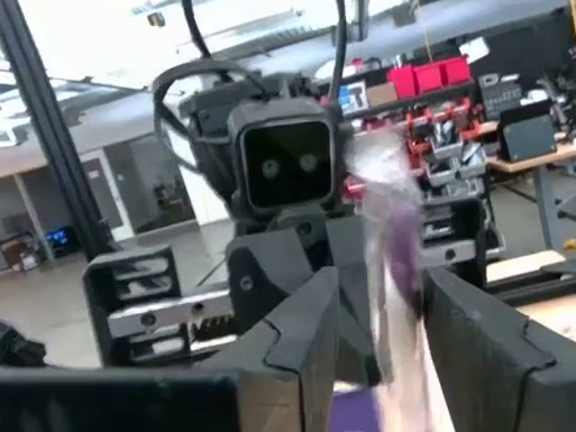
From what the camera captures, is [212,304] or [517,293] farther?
[517,293]

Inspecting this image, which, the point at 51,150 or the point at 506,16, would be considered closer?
the point at 51,150

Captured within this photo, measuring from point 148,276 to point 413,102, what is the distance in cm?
215.7

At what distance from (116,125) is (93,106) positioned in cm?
32.5

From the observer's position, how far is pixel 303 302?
3.27 inches

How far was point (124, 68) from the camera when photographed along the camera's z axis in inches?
191.57

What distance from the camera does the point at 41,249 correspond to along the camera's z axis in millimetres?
5326

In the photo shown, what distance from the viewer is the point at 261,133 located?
0.196 m

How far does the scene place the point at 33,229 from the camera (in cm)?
528.3

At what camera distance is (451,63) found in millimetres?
2091

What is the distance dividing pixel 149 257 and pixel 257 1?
16.620 ft

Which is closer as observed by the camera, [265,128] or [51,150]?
[265,128]

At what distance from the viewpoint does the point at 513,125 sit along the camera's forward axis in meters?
1.992

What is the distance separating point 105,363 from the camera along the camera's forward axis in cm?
18.5

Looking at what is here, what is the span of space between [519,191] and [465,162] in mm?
2469

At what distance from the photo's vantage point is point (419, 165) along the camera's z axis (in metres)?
2.199

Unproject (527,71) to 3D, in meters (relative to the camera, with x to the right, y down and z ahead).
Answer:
(2.590, -1.575, 4.302)

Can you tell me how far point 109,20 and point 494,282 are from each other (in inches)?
186.95

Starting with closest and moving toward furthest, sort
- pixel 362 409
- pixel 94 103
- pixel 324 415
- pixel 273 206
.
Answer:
pixel 324 415, pixel 273 206, pixel 362 409, pixel 94 103

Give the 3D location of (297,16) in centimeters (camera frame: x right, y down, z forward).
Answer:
(11.2, -223.6, 473.5)

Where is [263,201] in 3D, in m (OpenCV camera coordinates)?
(-0.011, -0.007, 0.212)

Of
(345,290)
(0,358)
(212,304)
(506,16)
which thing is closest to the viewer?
(345,290)

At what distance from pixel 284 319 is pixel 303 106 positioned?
14.7 centimetres
